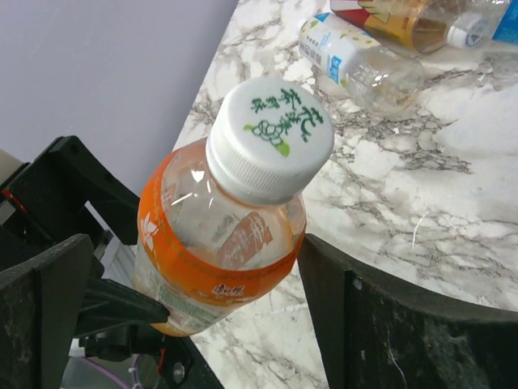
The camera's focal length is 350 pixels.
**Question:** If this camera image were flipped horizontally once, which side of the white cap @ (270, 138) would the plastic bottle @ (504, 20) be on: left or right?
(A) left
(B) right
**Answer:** A

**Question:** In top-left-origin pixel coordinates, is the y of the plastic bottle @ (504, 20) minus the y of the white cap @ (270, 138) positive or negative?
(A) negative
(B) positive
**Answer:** A

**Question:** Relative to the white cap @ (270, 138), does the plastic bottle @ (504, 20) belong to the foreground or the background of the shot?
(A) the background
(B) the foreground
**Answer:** A

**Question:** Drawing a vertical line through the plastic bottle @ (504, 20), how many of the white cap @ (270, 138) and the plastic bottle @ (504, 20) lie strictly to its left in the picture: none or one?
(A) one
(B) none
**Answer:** A

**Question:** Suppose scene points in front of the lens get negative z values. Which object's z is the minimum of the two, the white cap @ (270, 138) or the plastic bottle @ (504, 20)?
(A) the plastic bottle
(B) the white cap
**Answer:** A

